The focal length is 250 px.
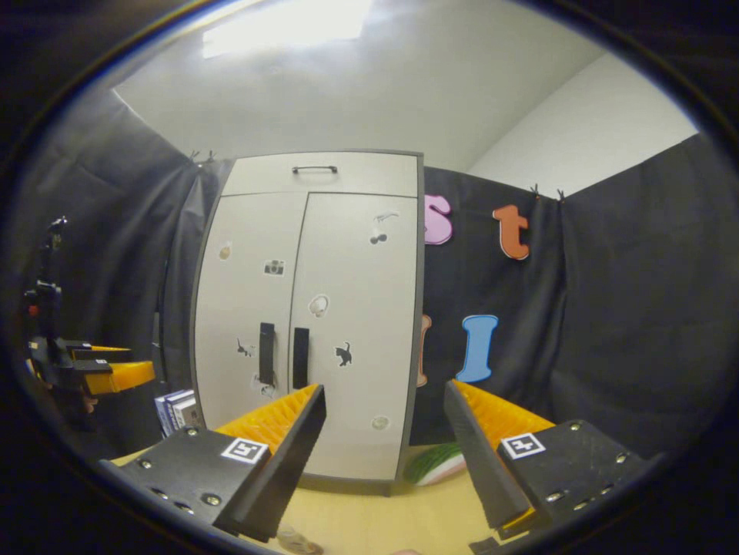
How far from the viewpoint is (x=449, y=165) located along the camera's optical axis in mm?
2620

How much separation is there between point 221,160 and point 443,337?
1343 mm

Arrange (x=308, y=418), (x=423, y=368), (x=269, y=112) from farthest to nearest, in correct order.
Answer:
(x=269, y=112)
(x=423, y=368)
(x=308, y=418)

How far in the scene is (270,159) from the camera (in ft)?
1.859

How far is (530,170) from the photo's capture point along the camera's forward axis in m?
1.445

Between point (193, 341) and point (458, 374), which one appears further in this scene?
point (458, 374)

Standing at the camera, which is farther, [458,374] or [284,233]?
[458,374]

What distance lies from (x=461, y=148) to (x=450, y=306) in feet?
7.704

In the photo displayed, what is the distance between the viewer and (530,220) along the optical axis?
0.986 meters

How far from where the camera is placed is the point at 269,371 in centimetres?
47.0

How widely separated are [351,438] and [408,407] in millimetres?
154

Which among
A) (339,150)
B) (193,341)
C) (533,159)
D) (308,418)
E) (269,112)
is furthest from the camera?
(269,112)

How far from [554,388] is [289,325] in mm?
1172

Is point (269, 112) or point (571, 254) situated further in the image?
point (269, 112)

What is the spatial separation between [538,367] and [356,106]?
2589 mm

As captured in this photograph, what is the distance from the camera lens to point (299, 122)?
192.6 centimetres

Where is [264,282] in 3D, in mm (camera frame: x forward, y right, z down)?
(516, -235, 12)

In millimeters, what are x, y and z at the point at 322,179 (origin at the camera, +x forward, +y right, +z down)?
(564, -120, -277)

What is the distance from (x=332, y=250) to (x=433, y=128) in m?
2.330

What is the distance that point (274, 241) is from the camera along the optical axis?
1.739 feet

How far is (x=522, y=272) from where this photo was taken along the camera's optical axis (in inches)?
36.73

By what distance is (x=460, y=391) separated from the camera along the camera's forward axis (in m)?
0.125

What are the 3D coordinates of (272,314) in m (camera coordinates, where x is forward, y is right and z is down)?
(0.503, -0.211, 0.089)
